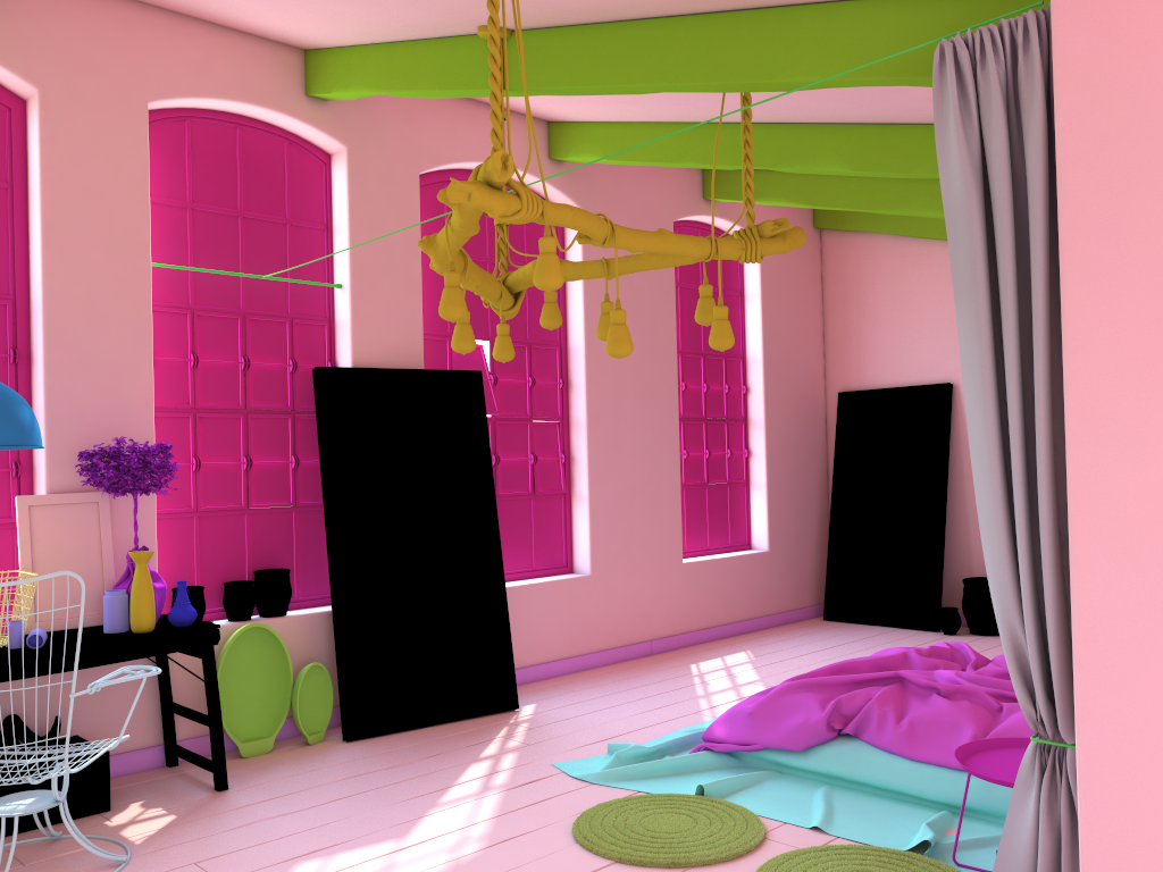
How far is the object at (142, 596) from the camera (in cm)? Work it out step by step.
Edge pixels: (140, 550), (141, 633)
Actual size ≈ 39.6 cm
Size in the image = √((141 − 140)² + (633 − 550)²) = 83 px
Focal length ≈ 1010 px
Distance = focal length × actual size / size in the image = 1010 × 39.6 / 83 = 481.9 cm
